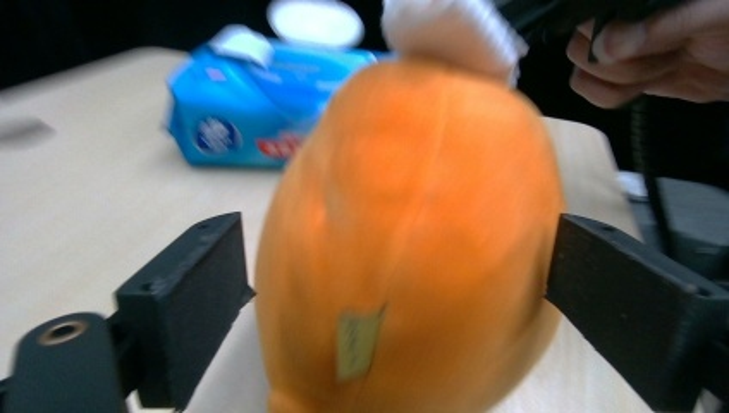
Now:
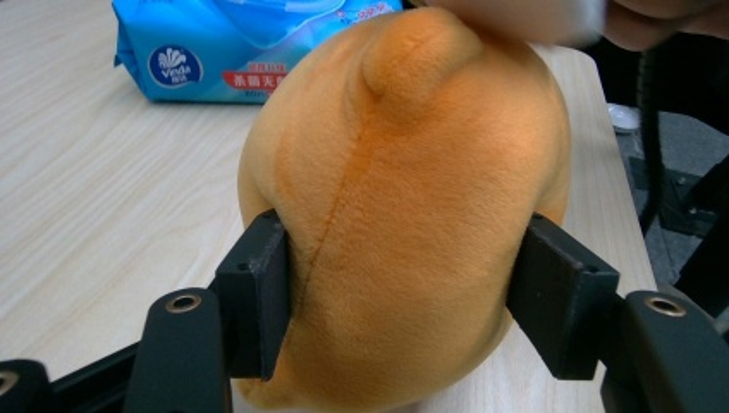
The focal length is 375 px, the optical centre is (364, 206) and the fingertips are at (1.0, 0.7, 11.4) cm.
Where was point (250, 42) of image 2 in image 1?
[283, 115]
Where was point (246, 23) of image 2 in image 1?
[281, 99]
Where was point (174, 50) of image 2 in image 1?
[217, 123]
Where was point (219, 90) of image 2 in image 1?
[253, 156]
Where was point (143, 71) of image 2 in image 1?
[188, 140]
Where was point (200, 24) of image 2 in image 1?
[241, 101]
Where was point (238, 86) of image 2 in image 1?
[270, 153]
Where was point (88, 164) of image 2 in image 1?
[132, 223]
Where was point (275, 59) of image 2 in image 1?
[305, 129]
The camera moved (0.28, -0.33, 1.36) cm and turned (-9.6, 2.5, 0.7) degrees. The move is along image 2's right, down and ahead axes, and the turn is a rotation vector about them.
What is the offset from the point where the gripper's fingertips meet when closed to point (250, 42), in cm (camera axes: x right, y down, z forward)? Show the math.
Match in image 1: (283, 115)
Lens distortion: small
Without the rotation = (283, 115) rotated by (9.6, -2.5, -0.7) degrees = (259, 45)
Shift in x = 259 − 250 = 9 px, too small to triangulate
Depth ≈ 24.1 cm
Right of the camera ≈ -7.4 cm
Down from the camera ≈ -10.7 cm
From the fingertips = (right, down, depth) − fingertips = (-7.4, -10.7, 24.1) − (1.0, 0.7, 11.4) = (-8.4, -11.4, 12.7) cm
Would the fingertips close on that exact spot? no
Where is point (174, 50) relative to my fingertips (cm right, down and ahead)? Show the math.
Match in image 1: (217, 123)
Lens distortion: small
Without the rotation = (217, 123) rotated by (9.6, -2.5, -0.7) degrees = (188, 54)
Shift in x = 188 − 174 = 14 px
Pixels from centre = 188 − 364 = -176 px
Depth = (focal length × move right − pixels from centre × move ahead) / shift = (375 × 0.28 − (-176) × 1.36) / 14 = (105 − (-239.36)) / 14 = 344.36 / 14 = 24.6 cm
Right of the camera ≈ -12.6 cm
Down from the camera ≈ -10.4 cm
From the fingertips = (right, down, depth) − fingertips = (-12.6, -10.4, 24.6) − (1.0, 0.7, 11.4) = (-13.6, -11.1, 13.2) cm
Would the fingertips close on that exact spot? no
